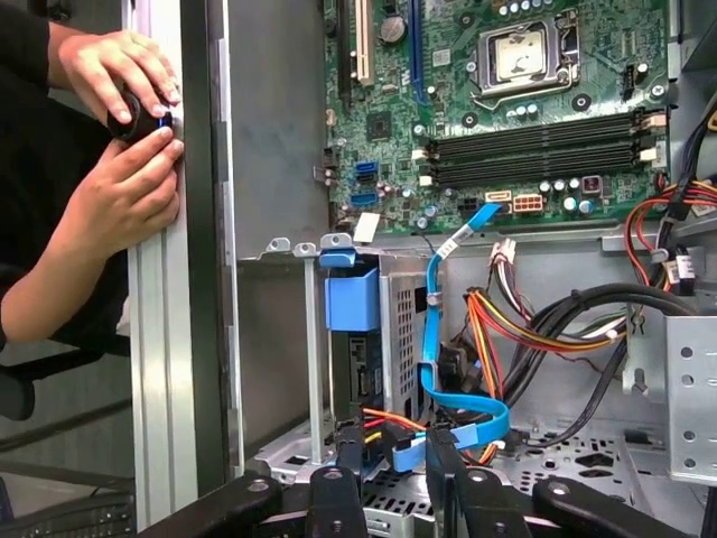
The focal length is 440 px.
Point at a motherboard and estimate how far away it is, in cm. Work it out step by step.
Pixel: (527, 105)
Endpoints: (326, 116), (667, 116)
Size in the image = 667 - 326 = 341 px
True size ~ 24.5 cm
Depth = focal length * true size / size in the image = 440 * 24.5 / 341 = 31.6 cm
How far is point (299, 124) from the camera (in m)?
0.35
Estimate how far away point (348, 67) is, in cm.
37.0
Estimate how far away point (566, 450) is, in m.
0.29
